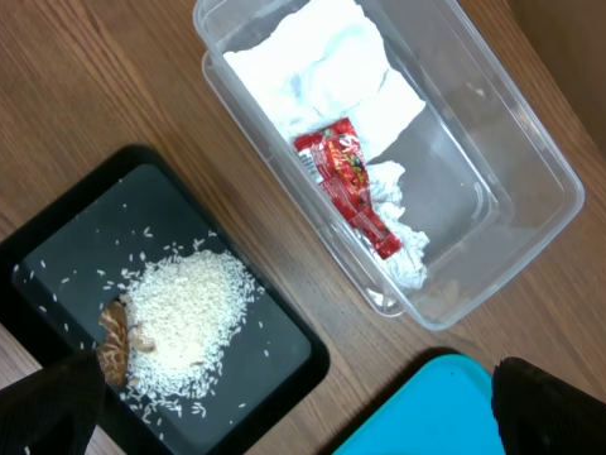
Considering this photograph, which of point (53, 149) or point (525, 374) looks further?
point (53, 149)

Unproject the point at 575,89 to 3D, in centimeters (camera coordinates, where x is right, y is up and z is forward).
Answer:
(30.4, 15.5, 45.5)

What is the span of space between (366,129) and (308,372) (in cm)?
24.5

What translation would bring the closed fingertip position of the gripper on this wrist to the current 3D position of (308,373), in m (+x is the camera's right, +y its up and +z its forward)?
(0.007, -0.109, 0.307)

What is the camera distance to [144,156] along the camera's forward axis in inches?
15.16

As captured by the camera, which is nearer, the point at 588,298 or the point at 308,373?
the point at 308,373

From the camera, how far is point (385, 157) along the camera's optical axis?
0.426 m

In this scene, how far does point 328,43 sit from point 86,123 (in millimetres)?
241

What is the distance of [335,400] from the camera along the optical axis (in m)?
0.411

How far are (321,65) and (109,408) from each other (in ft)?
1.222

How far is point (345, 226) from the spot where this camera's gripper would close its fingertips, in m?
0.227

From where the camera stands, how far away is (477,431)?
43.3cm

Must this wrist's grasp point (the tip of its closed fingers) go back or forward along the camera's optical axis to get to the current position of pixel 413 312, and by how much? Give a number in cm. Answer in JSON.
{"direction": "forward", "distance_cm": 22.6}

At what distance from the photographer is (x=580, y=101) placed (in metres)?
0.459

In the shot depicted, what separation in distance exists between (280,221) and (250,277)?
0.062 meters

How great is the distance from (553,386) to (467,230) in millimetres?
383

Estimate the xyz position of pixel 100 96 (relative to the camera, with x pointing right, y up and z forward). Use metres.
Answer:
(-0.190, 0.122, 0.382)

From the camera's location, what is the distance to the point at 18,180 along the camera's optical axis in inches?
14.43

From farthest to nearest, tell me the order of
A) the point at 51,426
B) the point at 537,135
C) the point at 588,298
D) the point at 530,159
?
the point at 588,298, the point at 530,159, the point at 537,135, the point at 51,426

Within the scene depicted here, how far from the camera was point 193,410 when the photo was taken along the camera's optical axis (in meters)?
0.383

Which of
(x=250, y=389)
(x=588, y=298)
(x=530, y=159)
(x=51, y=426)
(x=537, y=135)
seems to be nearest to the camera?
(x=51, y=426)

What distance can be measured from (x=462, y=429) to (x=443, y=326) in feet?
0.611

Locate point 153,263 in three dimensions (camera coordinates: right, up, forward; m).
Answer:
(-0.140, -0.034, 0.382)

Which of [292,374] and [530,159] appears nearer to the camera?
[530,159]

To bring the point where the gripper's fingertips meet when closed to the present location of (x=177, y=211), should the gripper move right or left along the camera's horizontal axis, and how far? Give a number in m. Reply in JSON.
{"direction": "left", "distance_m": 0.118}

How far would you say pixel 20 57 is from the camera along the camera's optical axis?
1.218 ft

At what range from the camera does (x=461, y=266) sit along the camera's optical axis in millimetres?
411
